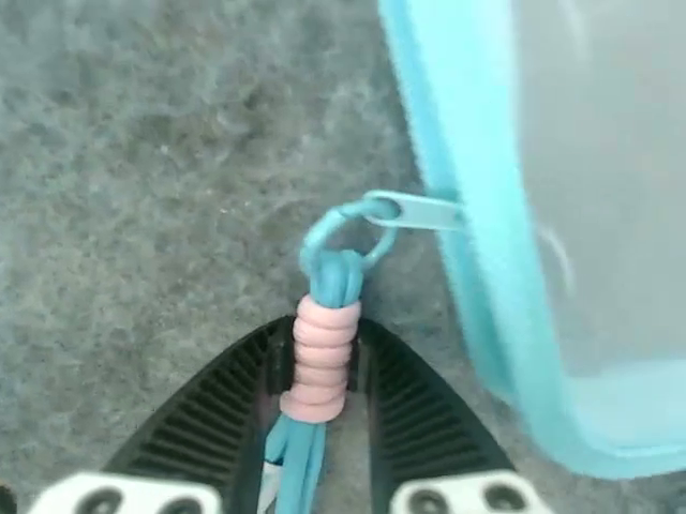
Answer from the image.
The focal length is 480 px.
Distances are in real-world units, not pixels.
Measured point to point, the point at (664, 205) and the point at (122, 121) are 12.7 cm apart.
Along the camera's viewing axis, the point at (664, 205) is 11.3 cm out.
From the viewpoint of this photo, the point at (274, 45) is 10.7 cm away.
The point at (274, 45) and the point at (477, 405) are 10.2 cm apart.
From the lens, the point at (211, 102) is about 11.0 cm away.
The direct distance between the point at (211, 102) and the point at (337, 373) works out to 7.0 cm.
